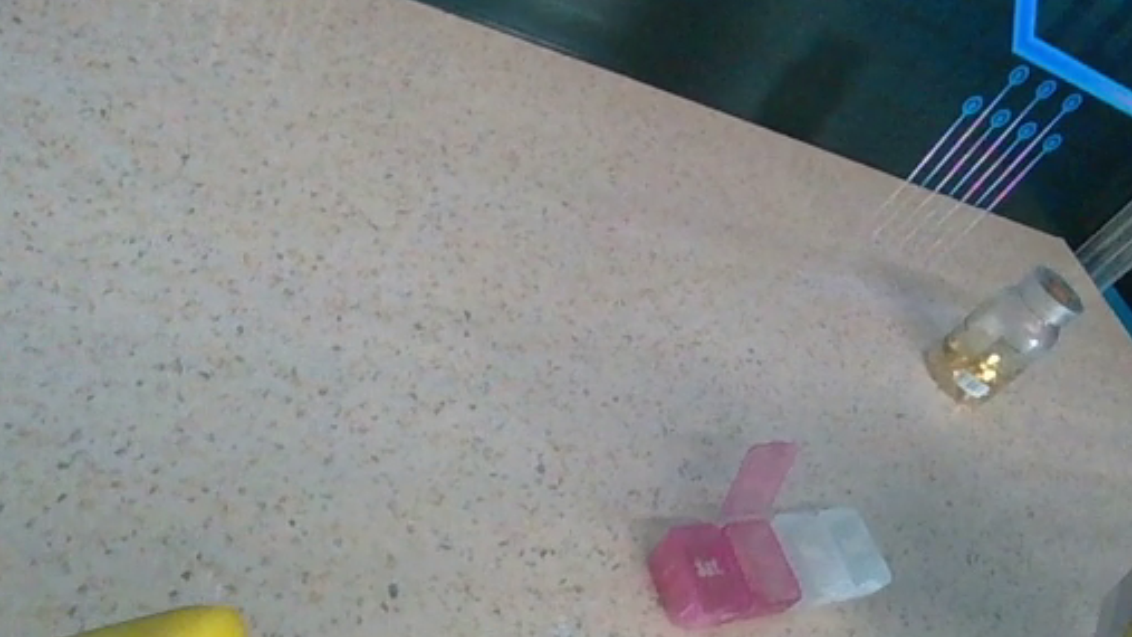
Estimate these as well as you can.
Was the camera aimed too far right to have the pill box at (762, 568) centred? no
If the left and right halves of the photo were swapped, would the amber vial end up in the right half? no
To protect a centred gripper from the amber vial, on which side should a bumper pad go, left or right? right
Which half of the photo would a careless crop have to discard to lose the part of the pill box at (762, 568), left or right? right
